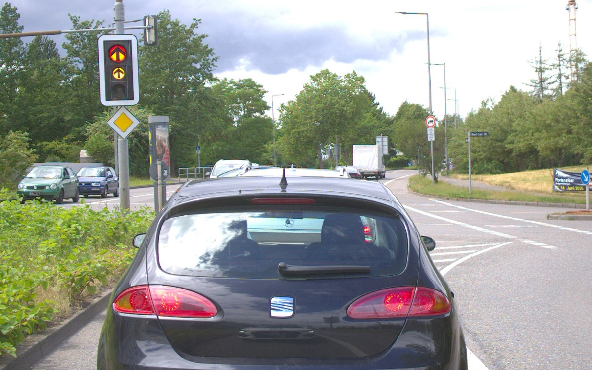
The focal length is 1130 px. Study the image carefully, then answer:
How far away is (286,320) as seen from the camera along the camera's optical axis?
4.77m

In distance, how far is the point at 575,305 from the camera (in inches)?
492

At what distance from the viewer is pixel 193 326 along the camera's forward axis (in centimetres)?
487

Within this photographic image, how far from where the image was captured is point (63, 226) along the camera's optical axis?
51.8 ft

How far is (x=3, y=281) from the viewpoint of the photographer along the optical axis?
8998 mm

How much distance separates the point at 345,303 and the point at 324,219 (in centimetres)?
44

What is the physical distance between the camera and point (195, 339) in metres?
4.95

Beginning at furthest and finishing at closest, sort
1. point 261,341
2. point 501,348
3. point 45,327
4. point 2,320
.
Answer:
point 501,348
point 45,327
point 2,320
point 261,341

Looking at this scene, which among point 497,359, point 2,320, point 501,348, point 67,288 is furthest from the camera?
point 67,288

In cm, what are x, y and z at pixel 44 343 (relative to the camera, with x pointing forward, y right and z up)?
(876, -195, -123)

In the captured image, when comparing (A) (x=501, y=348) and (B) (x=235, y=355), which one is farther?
(A) (x=501, y=348)

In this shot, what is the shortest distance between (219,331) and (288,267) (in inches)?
28.7

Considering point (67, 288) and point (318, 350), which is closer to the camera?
point (318, 350)

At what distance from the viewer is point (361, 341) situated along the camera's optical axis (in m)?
4.84

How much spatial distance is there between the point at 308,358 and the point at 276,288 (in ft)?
1.21

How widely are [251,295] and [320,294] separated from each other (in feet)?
0.99

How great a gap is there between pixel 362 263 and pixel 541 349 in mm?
4500

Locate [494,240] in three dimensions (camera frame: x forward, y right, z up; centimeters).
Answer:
(2316, 409, -112)

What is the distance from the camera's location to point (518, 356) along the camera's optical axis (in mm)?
9237

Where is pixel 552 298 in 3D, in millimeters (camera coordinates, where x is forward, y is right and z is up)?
(13044, 2965, -1308)

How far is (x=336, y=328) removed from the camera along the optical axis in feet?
15.7

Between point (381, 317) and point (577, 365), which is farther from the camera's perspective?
point (577, 365)

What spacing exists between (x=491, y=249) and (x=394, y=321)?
16.0 m
